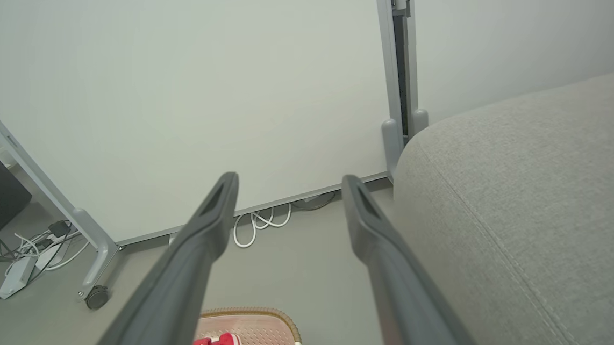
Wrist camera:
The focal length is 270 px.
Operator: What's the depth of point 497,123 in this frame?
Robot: Around 35.7 cm
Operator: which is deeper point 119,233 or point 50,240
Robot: Point 50,240
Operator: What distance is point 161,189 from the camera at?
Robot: Around 73.7 cm
